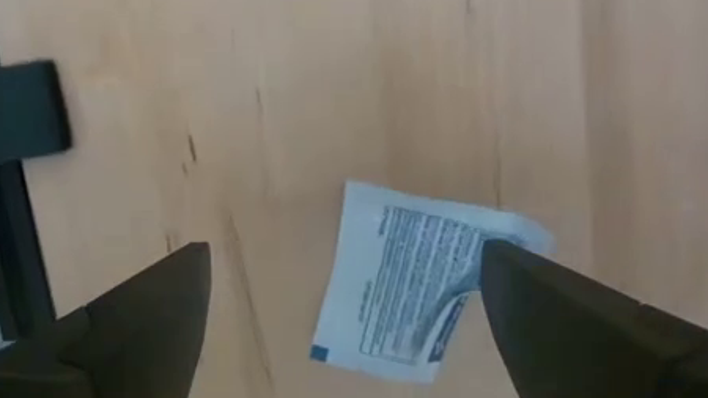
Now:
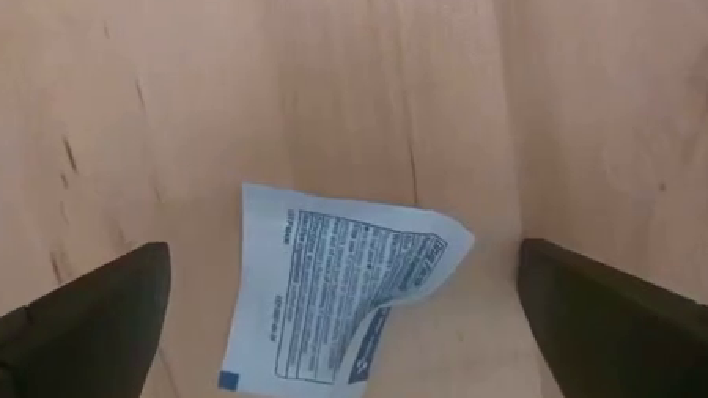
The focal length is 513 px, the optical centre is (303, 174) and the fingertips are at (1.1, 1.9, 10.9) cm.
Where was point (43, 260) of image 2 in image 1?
[158, 237]
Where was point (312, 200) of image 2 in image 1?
[406, 198]
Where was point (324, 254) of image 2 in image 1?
[415, 245]
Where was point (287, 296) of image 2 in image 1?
[377, 281]
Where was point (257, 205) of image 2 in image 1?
[357, 200]
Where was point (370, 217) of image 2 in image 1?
[459, 216]
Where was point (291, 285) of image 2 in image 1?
[381, 272]
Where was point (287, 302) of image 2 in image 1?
[376, 287]
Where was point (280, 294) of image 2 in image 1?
[371, 279]
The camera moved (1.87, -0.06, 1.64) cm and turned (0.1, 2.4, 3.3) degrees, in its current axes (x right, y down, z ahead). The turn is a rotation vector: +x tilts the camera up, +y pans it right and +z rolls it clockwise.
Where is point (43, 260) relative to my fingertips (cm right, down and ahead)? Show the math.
In image 1: (158, 237)
Lens distortion: small
Without the rotation = (158, 237) rotated by (-0.1, -2.4, -3.3) degrees = (138, 248)
Shift in x = 138 - 43 = 95 px
Pixels from centre = 138 - 303 = -165 px
Depth = (focal length · move right - pixels from centre · move ahead) / shift = (513 · 1.87 - (-165) · 1.64) / 95 = (959.31 - (-270.6)) / 95 = 1229.91 / 95 = 12.9 cm
Right of the camera = (x - centre x) · depth / focal length = (43 - 303) · 12.9 / 513 = -6.5 cm
Down from the camera = (y - centre y) · depth / focal length = (260 - 174) · 12.9 / 513 = 2.2 cm
Offset = (right, down, depth) - fingertips = (-6.5, 2.2, 12.9) - (1.1, 1.9, 10.9) = (-7.6, 0.3, 2.0) cm
Between the fingers? no
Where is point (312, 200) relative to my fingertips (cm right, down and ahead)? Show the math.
In image 1: (406, 198)
Lens distortion: small
Without the rotation = (406, 198) rotated by (-0.1, -2.4, -3.3) degrees = (385, 193)
Shift in x = 385 - 312 = 73 px
Pixels from centre = 385 - 303 = 82 px
Depth = (focal length · move right - pixels from centre · move ahead) / shift = (513 · 1.87 - 82 · 1.64) / 73 = (959.31 - 134.48) / 73 = 824.83 / 73 = 11.3 cm
Right of the camera = (x - centre x) · depth / focal length = (312 - 303) · 11.3 / 513 = 0.2 cm
Down from the camera = (y - centre y) · depth / focal length = (200 - 174) · 11.3 / 513 = 0.6 cm
Offset = (right, down, depth) - fingertips = (0.2, 0.6, 11.3) - (1.1, 1.9, 10.9) = (-0.9, -1.3, 0.4) cm
Between the fingers? maybe
